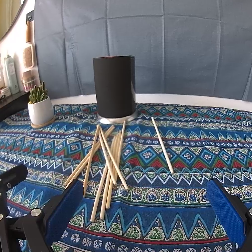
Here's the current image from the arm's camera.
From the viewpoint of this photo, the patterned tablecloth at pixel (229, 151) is 24.8 cm away.
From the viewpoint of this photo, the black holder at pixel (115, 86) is 35.0 cm away.
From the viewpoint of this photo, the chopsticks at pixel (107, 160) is 24.4 cm away.
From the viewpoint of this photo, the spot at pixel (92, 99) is 63.6 cm away.
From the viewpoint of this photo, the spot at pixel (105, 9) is 45.6 cm away.
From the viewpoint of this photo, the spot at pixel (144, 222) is 15.1 cm away.
